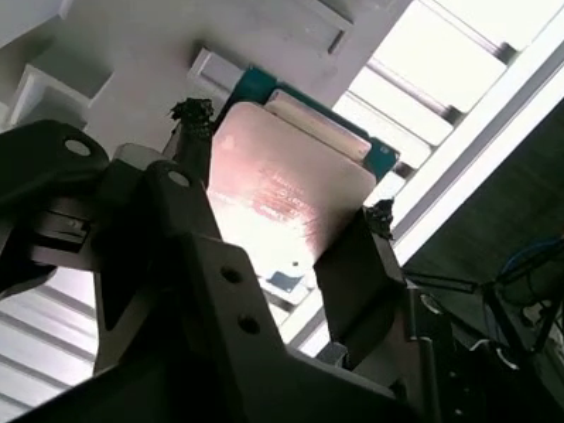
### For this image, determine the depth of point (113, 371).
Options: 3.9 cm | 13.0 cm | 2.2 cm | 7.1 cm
7.1 cm

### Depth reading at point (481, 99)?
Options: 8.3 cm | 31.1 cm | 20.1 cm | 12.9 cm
31.1 cm

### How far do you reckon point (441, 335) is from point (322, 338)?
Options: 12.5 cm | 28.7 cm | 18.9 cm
28.7 cm

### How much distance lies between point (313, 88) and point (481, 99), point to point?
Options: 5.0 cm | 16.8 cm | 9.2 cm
9.2 cm

